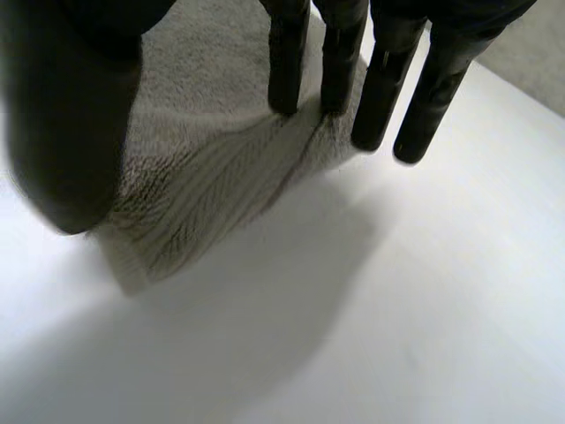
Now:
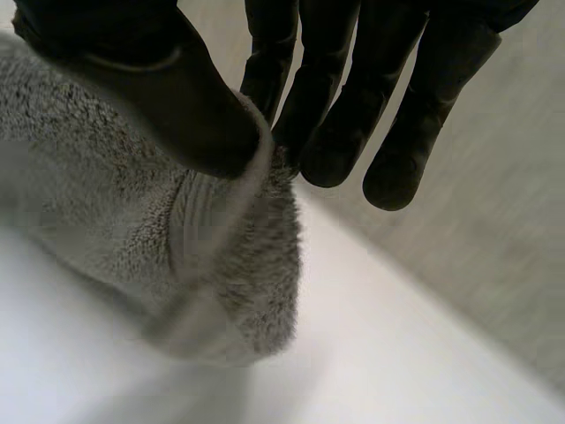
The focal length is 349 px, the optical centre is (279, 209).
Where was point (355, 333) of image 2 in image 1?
[471, 122]
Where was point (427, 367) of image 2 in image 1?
[555, 161]
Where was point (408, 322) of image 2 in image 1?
[528, 123]
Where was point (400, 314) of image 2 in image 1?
[518, 115]
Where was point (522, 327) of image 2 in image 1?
out of view
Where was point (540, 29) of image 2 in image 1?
out of view
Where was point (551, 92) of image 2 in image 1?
out of view
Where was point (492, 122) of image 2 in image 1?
out of view
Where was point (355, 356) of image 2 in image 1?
[475, 140]
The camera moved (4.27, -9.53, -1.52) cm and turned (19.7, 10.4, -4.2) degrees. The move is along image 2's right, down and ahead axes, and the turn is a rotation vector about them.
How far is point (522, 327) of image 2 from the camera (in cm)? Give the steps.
In image 1: out of view, so can't triangulate
Depth by eye ≈ 58.6 cm
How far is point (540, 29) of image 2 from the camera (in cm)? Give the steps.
In image 1: out of view, so can't triangulate
Depth by eye ≈ 53.7 cm
